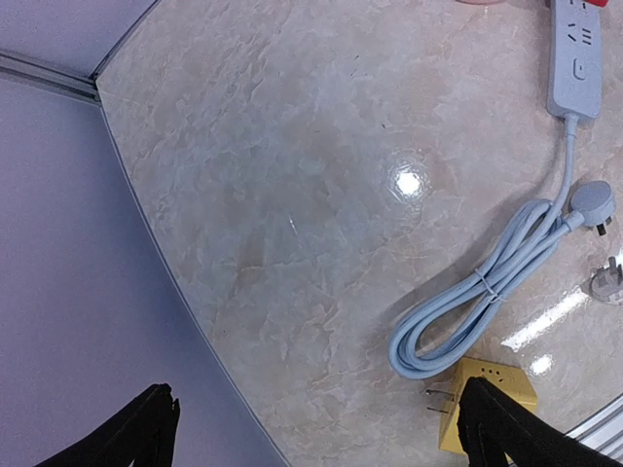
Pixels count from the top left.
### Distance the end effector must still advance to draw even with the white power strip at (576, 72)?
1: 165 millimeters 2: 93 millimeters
1

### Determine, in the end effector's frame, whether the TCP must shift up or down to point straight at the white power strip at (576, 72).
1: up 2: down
1

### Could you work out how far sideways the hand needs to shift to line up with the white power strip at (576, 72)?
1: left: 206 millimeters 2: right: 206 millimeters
2

